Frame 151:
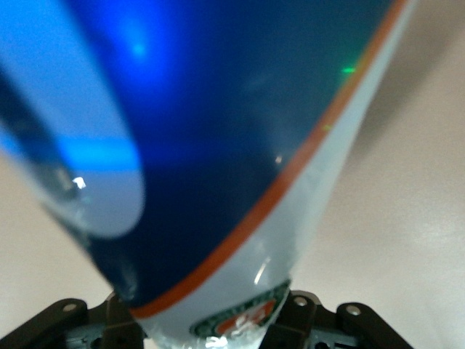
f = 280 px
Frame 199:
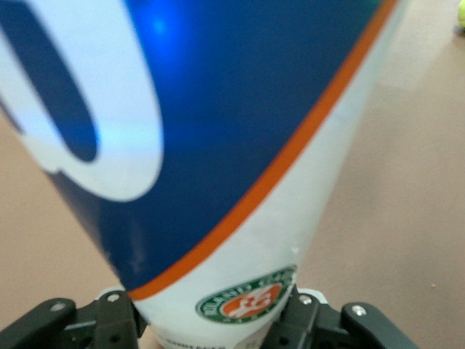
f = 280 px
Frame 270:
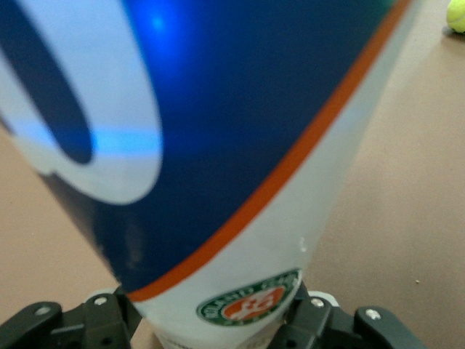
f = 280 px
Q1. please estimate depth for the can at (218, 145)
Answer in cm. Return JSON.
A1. {"estimate_cm": 5.4}

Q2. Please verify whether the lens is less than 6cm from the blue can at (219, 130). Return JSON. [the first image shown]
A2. {"estimate": false}

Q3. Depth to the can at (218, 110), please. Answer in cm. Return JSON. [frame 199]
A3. {"estimate_cm": 5.4}

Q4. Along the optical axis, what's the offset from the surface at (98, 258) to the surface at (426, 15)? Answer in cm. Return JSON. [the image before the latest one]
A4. {"estimate_cm": 27.7}

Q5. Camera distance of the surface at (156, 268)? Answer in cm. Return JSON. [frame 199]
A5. {"estimate_cm": 7.9}

